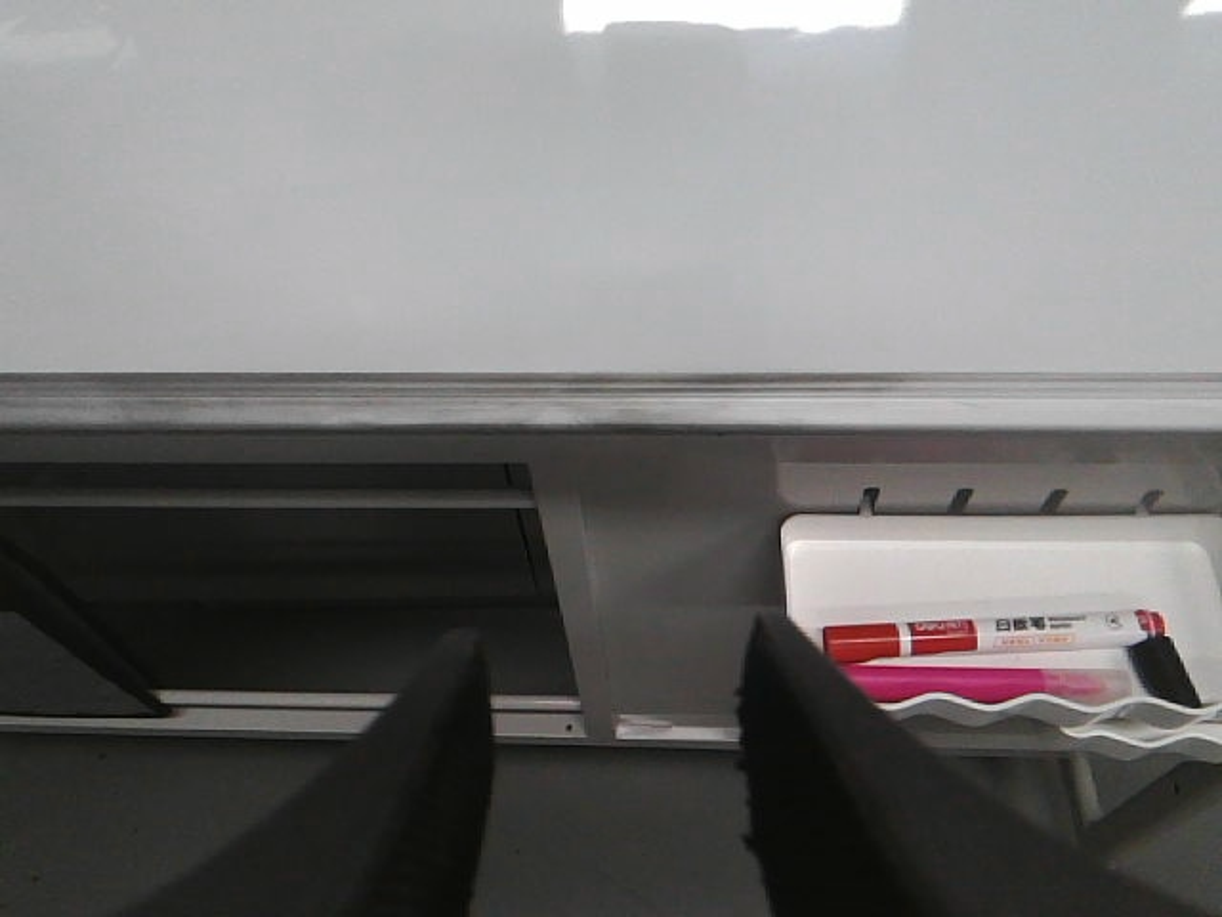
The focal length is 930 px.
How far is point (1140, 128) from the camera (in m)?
0.26
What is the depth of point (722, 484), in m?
0.41
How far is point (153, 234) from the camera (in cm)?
29.7
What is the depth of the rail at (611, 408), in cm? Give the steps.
Real size ≈ 1.6 cm
Opposite edges: (611, 379), (611, 426)
Apparent size = 426 − 379 = 47 px
Depth = focal length × real size ÷ apparent size = 930 × 1.6 ÷ 47 = 31.7 cm
